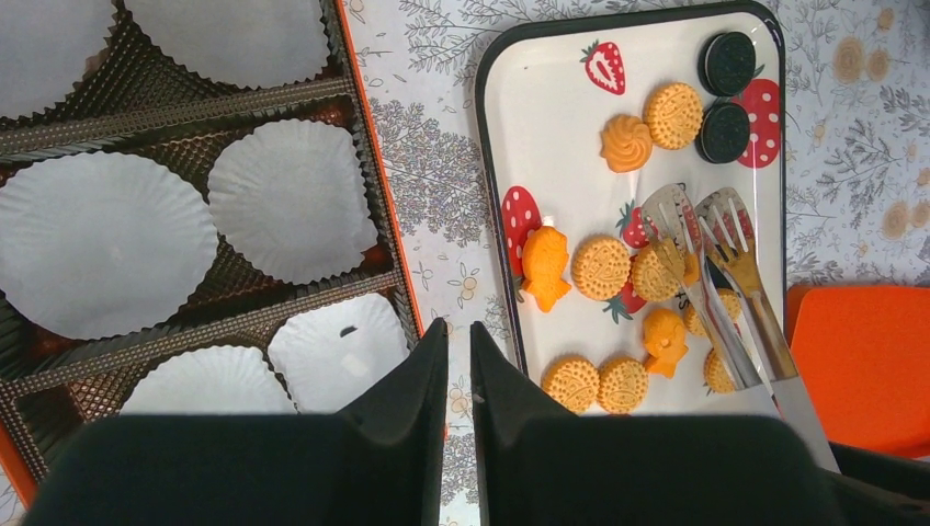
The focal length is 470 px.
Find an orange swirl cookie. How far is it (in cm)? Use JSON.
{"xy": [624, 136], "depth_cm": 33.8}
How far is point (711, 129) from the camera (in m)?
0.365
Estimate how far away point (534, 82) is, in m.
0.320
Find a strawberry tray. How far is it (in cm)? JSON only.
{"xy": [569, 71], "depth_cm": 32.7}
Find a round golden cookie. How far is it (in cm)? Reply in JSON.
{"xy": [672, 106], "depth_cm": 34.8}
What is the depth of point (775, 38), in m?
0.370
